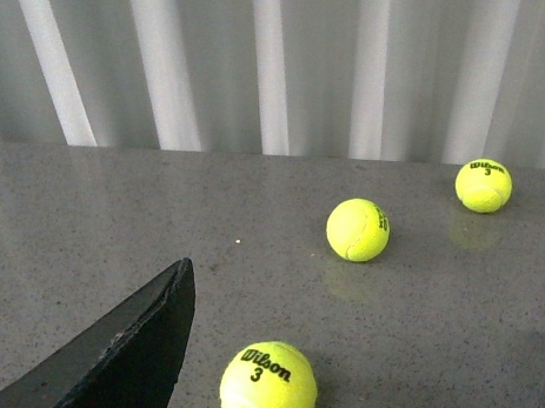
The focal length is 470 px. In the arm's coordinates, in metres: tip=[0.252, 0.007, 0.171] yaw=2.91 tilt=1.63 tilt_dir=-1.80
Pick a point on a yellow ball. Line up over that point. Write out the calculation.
Yellow ball: at (267, 386)
Where the gripper would land: below the picture
Error right in the picture ≈ -0.051 m
Error up in the picture ≈ 0.138 m
Picture right, in the arm's axes = (cos(yaw), sin(yaw)) = (cos(2.91), sin(2.91)) = (-0.973, 0.230)
Picture up, in the arm's axes = (-sin(yaw), cos(yaw)) = (-0.230, -0.973)
Move = error right × picture right + error up × picture up = -0.051 × (-0.973, 0.230) + 0.138 × (-0.230, -0.973) = (0.018, -0.146) m
New position = tip + move = (0.252, 0.007) + (0.018, -0.146) = (0.270, -0.139) m
Length of the move = √(0.018² + (-0.146)²) = 0.147 m
Already lined up (within 0.02 m)? 0.147 ≥ 0.02, so no
